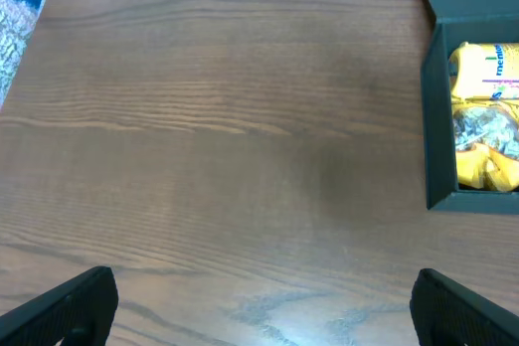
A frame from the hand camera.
The box seen at (480, 17) sideways from the fingers: how far?
right: 21.8 cm
how far ahead of the gripper tips is the box seen at (480, 17) along its axis
28.2 cm
